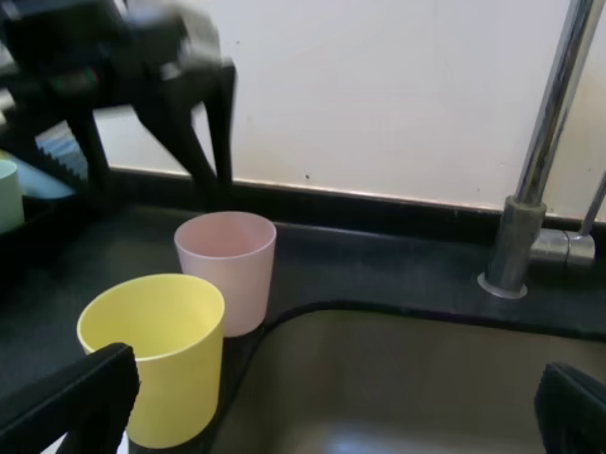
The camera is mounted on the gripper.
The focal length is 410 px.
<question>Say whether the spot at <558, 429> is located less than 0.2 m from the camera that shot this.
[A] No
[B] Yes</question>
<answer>[B]</answer>
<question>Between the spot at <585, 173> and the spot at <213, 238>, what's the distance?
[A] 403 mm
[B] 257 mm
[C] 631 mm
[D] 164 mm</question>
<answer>[A]</answer>
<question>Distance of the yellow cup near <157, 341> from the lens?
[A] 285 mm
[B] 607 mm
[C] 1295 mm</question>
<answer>[A]</answer>
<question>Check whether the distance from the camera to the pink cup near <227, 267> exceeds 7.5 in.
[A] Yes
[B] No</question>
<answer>[A]</answer>
